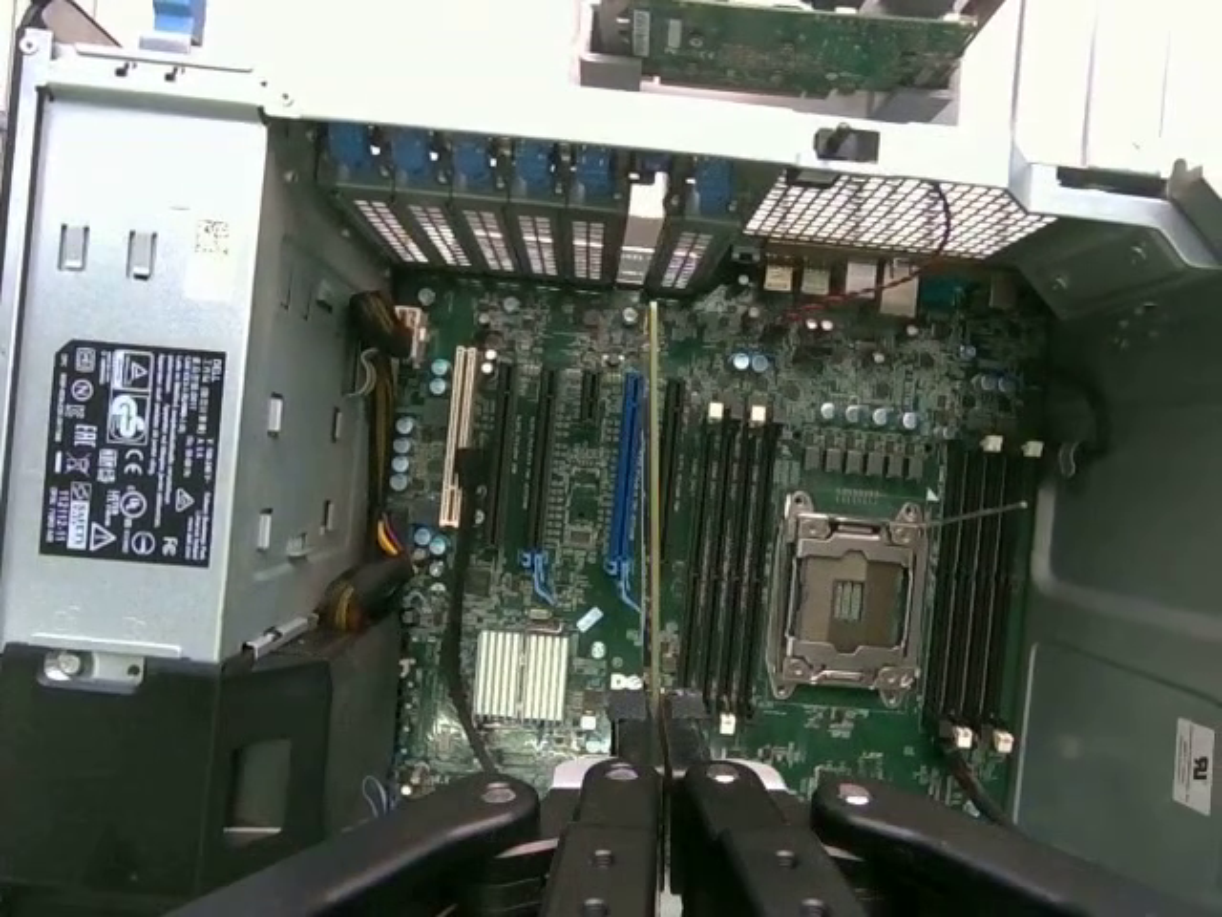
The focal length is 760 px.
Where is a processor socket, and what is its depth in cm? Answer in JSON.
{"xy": [846, 574], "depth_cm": 37.2}
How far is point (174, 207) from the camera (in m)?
0.222
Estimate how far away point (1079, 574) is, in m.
0.348
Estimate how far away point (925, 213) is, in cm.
29.0
